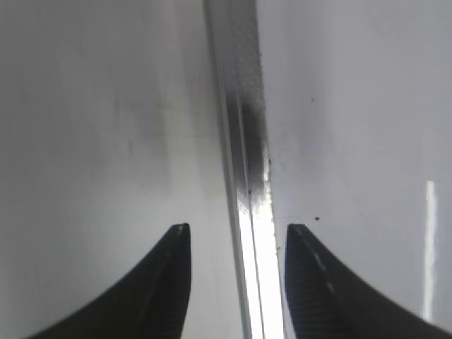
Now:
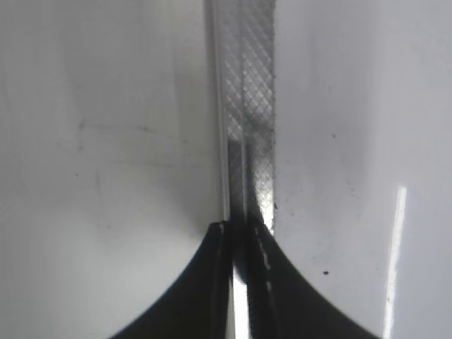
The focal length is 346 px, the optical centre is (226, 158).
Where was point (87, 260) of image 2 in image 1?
[129, 227]
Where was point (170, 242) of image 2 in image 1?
[194, 212]
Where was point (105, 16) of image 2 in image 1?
[140, 34]
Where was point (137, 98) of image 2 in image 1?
[165, 95]
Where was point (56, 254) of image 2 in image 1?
[105, 223]
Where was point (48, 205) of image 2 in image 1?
[99, 183]
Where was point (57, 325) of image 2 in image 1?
[106, 283]
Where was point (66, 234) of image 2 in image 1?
[112, 206]
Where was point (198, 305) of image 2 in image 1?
on the gripper
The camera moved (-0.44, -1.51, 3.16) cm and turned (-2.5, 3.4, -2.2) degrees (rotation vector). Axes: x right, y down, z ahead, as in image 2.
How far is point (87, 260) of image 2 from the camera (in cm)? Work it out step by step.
In image 1: (129, 227)
Lens distortion: small
With the camera's turn undone = (129, 227) rotated by (2.5, -3.4, 2.2) degrees = (105, 208)
Disparity in y = 208 − 260 = -52 px
Pixels from centre = 208 − 158 = 50 px
Depth = (focal length × move down − pixels from centre × move ahead) / disparity = (346 × (-1.51) − 50 × 3.16) / (-52) = (-522.46 − 158) / (-52) = -680.46 / (-52) = 13.1 cm
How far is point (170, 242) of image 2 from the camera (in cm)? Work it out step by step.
In image 1: (194, 212)
Lens distortion: small
With the camera's turn undone = (194, 212) rotated by (2.5, -3.4, 2.2) degrees = (172, 195)
Disparity in y = 195 − 242 = -47 px
Pixels from centre = 195 − 158 = 37 px
Depth = (focal length × move down − pixels from centre × move ahead) / disparity = (346 × (-1.51) − 37 × 3.16) / (-47) = (-522.46 − 116.92) / (-47) = -639.38 / (-47) = 13.6 cm
